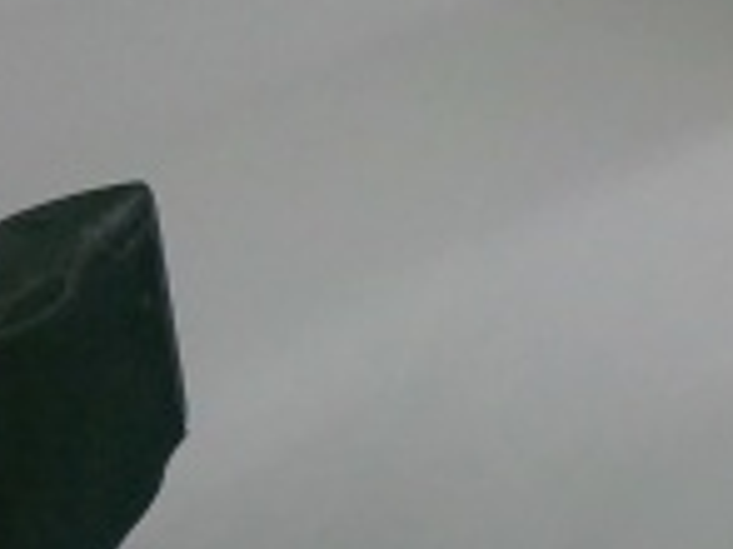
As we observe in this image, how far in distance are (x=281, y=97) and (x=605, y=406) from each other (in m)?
0.112

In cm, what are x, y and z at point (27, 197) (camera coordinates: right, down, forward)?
(-6.5, -1.5, 23.2)

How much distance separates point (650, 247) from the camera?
20.4cm

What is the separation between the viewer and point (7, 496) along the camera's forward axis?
7.4cm

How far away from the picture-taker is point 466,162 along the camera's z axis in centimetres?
22.9

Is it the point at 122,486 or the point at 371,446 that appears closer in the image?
the point at 122,486

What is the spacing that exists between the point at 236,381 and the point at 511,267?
54 millimetres

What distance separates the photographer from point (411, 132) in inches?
9.36

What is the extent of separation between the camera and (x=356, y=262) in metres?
0.209

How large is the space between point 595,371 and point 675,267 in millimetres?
31

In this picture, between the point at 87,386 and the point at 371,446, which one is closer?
the point at 87,386

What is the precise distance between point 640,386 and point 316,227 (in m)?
0.073

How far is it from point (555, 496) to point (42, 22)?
182 mm

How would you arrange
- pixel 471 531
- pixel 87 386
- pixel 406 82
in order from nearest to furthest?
pixel 87 386 < pixel 471 531 < pixel 406 82

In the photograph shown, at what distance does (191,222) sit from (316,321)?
38 mm

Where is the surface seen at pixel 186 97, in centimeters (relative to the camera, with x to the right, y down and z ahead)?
(-3.8, -3.9, 25.3)

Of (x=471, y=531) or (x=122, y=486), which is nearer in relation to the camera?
(x=122, y=486)

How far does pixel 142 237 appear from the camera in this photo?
0.289 ft

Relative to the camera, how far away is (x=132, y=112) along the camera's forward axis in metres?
0.250

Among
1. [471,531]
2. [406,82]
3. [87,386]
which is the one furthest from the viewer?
[406,82]

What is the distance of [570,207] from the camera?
0.215m

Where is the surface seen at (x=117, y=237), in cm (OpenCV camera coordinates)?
(-1.8, -0.3, 8.6)

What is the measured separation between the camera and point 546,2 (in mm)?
272
